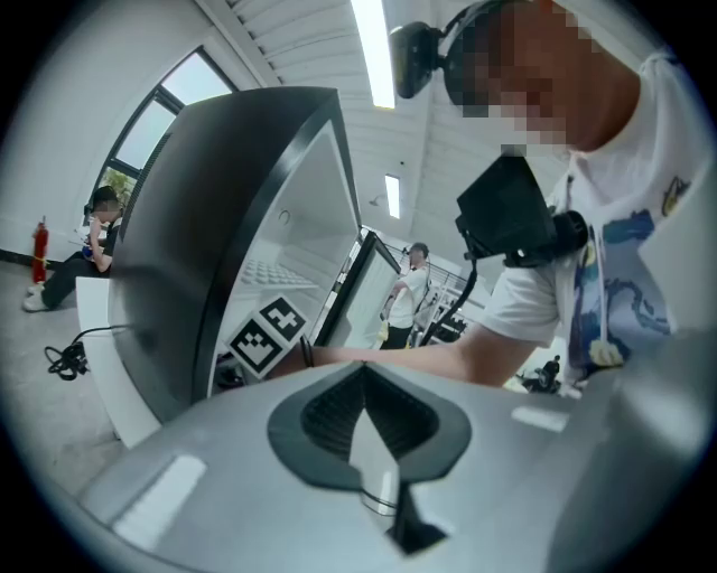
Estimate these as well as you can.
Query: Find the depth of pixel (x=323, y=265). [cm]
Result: 45.2
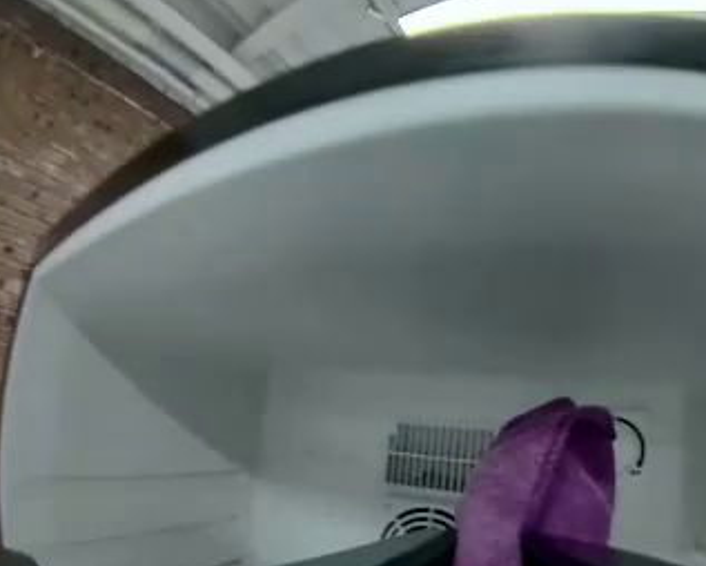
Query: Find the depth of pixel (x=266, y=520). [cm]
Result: 25.8
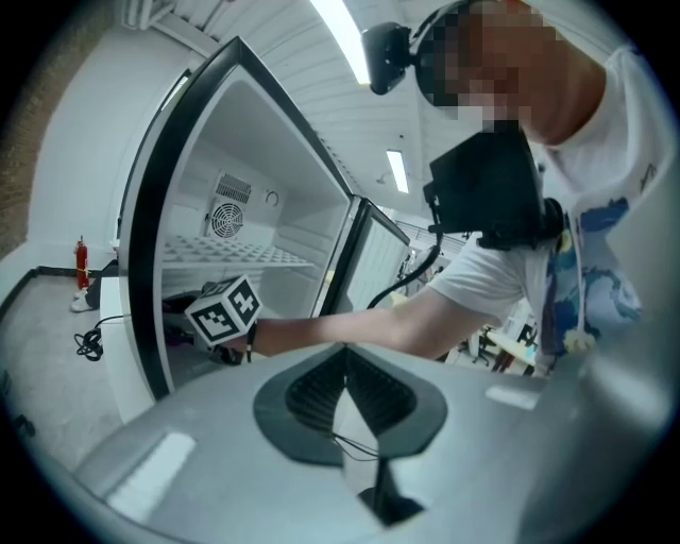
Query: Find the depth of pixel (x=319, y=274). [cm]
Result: 40.5
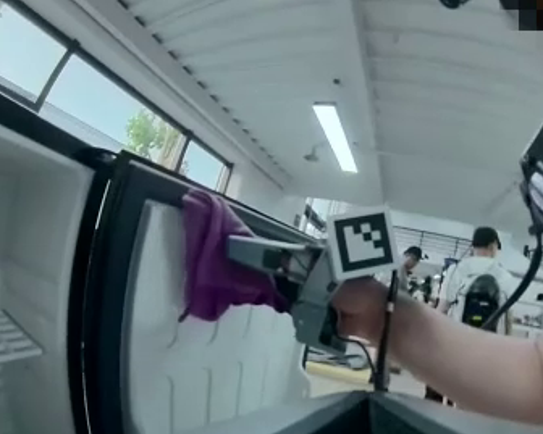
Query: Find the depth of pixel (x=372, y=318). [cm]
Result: 22.1
